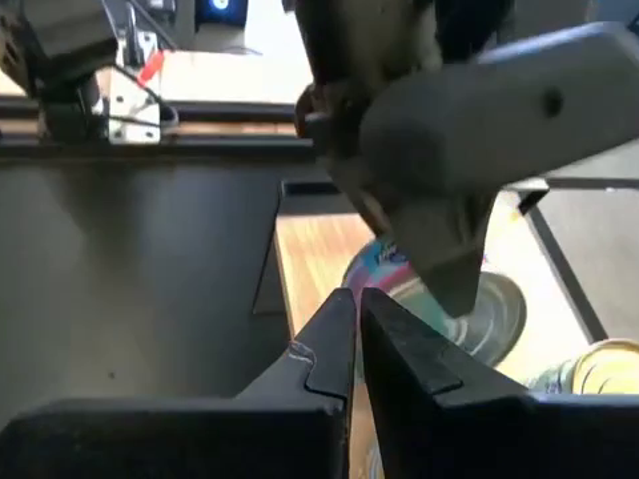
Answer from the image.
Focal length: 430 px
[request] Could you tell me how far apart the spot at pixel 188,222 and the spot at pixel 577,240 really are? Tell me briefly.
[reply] Somewhere around 177.5 cm.
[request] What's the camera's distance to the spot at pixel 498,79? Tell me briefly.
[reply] 8.8 cm.
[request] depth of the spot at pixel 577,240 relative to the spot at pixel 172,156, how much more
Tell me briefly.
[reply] I'd say 127.4 cm.
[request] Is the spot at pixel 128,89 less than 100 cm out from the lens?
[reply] Yes
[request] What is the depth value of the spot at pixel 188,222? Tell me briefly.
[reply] 44.3 cm or so.
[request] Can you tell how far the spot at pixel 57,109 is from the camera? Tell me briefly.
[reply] About 41.3 cm.
